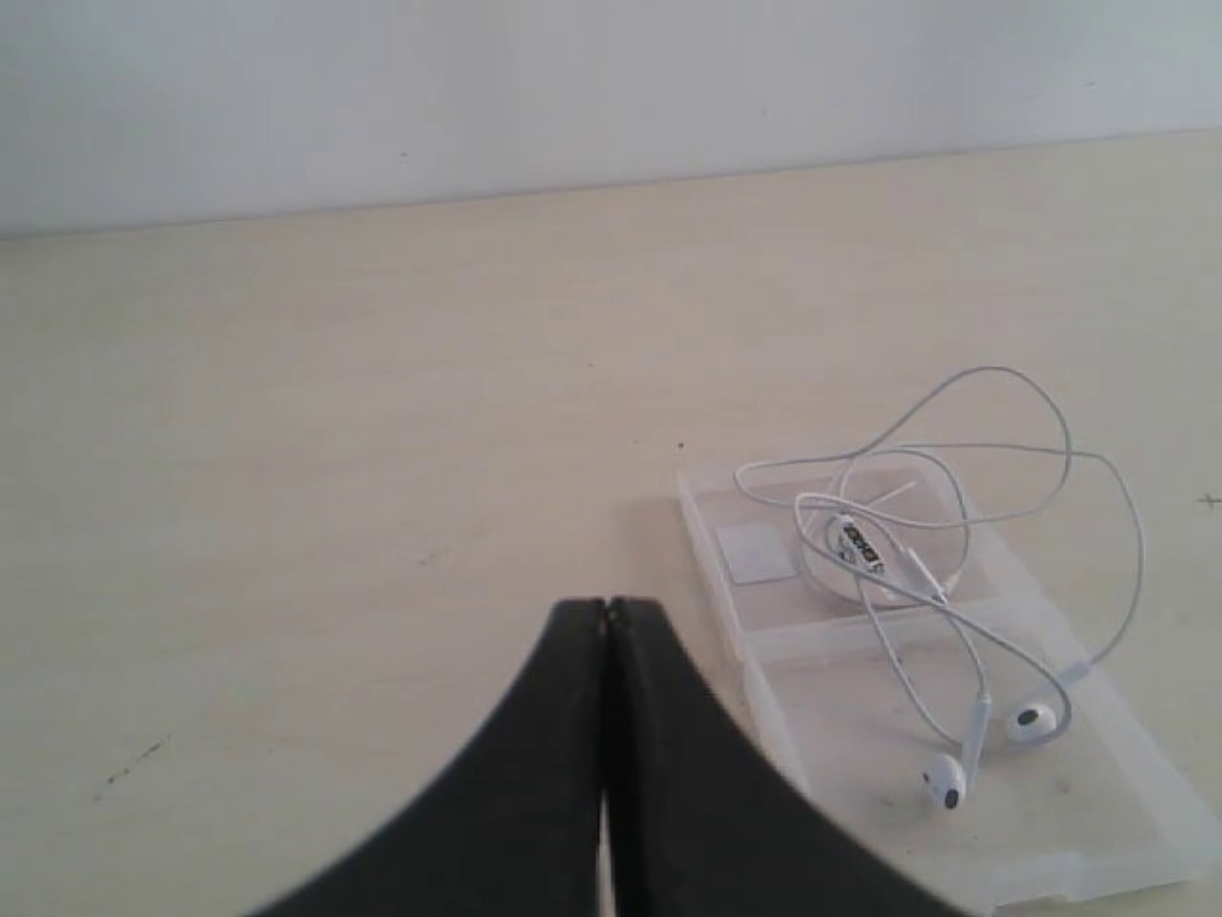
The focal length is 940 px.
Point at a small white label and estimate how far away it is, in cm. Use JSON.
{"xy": [755, 554], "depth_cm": 39.1}
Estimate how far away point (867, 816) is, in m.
0.297
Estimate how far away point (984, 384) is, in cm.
48.4
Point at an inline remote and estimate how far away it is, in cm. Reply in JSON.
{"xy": [860, 545], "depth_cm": 39.2}
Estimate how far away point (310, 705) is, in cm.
34.0
